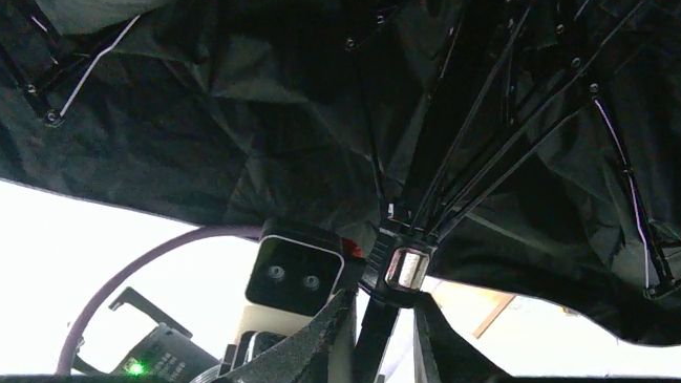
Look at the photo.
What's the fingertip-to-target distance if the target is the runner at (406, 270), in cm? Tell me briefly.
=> It measures 2.1 centimeters.
